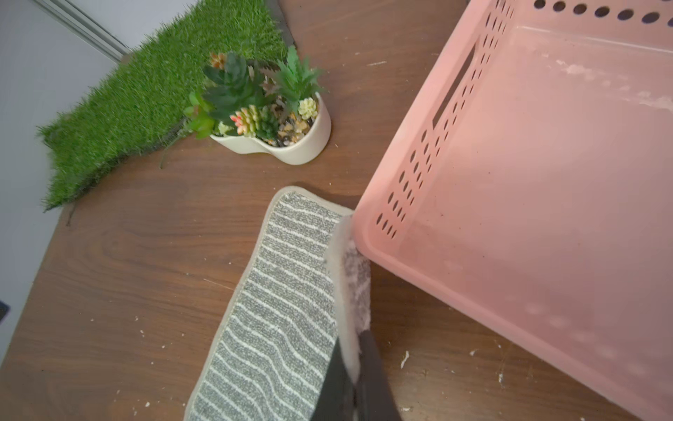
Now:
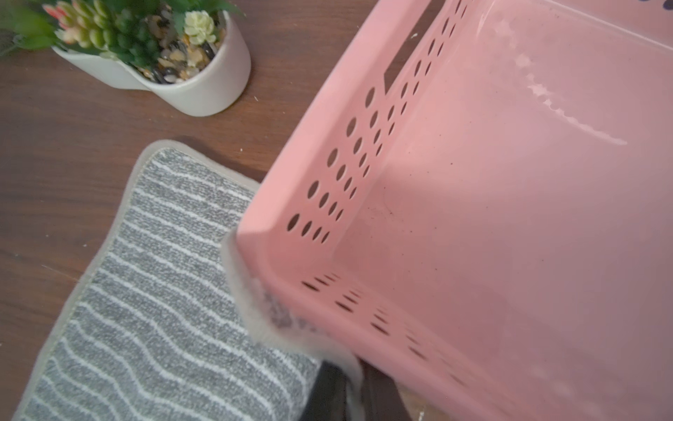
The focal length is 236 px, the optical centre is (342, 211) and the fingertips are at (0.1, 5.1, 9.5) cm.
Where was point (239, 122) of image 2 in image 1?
[326, 164]
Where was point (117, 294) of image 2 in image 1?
[261, 297]
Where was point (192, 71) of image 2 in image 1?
[300, 136]
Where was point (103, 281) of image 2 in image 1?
[251, 288]
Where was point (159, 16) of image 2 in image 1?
[275, 104]
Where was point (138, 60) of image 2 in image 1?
[269, 135]
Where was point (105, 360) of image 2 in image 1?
[261, 344]
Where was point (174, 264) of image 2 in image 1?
[299, 276]
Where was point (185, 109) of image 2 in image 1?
[290, 161]
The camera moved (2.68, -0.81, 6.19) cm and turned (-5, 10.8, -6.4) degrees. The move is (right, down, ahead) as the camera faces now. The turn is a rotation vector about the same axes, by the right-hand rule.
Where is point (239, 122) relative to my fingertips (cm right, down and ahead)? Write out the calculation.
Match in image 1: (326, 164)
Lens distortion: small
With the camera's turn undone = (326, 164) rotated by (5, -10.8, 6.4) degrees = (286, 136)
Shift in x = 286 - 239 = 47 px
Pixels from centre = 286 - 342 = -56 px
Depth = (focal length × move right - pixels from centre × move ahead) / shift = (236 × 2.68 - (-56) × 6.19) / 47 = (632.48 - (-346.64)) / 47 = 979.12 / 47 = 20.8 cm
Right of the camera ≈ -9.2 cm
Down from the camera ≈ -7.4 cm
Offset = (right, down, depth) - fingertips = (-9.2, -7.4, 20.8) - (0.1, 5.1, 9.5) = (-9.3, -12.5, 11.3) cm
Between the fingers? no
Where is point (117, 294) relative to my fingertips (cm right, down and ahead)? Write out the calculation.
Match in image 1: (261, 297)
Lens distortion: small
With the camera's turn undone = (261, 297) rotated by (5, -10.8, 6.4) degrees = (201, 268)
Shift in x = 201 - 117 = 84 px
Pixels from centre = 201 - 342 = -141 px
Depth = (focal length × move right - pixels from centre × move ahead) / shift = (236 × 2.68 - (-141) × 6.19) / 84 = (632.48 - (-872.79)) / 84 = 1505.27 / 84 = 17.9 cm
Right of the camera ≈ -17.1 cm
Down from the camera ≈ 5.8 cm
Offset = (right, down, depth) - fingertips = (-17.1, 5.8, 17.9) - (0.1, 5.1, 9.5) = (-17.2, 0.7, 8.4) cm
Between the fingers? no
